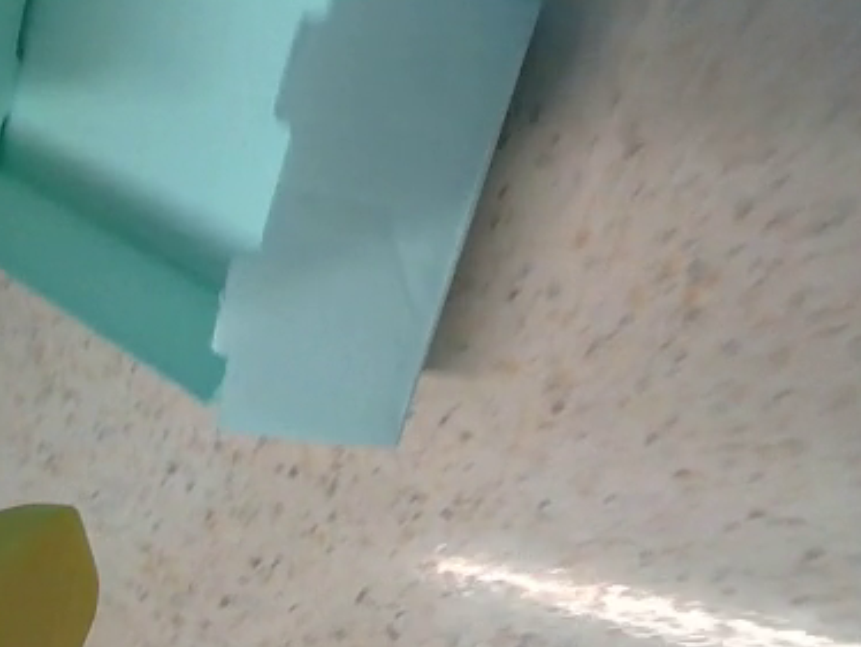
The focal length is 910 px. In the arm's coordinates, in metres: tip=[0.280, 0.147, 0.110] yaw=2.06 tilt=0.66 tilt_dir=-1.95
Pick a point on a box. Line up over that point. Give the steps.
Box: pixel (279, 194)
Going straight down, the gripper lands at: (753, 396)
Gap right in the image ≈ -0.071 m
Gap up in the image ≈ 0.040 m
Image right, in the arm's axes = (cos(yaw), sin(yaw)) = (cos(2.06), sin(2.06)) = (-0.470, 0.883)
Image up, in the arm's axes = (-sin(yaw), cos(yaw)) = (-0.883, -0.470)
Move = gap right · image right + gap up · image up = -0.071 · (-0.470, 0.883) + 0.040 · (-0.883, -0.470) = (-0.002, -0.081) m
New position = tip + move = (0.280, 0.147) + (-0.002, -0.081) = (0.278, 0.066) m
Distance to move = √((-0.002)² + (-0.081)²) = 0.081 m
Lined up before moving (within 0.02 m)? 0.081 ≥ 0.02, so no
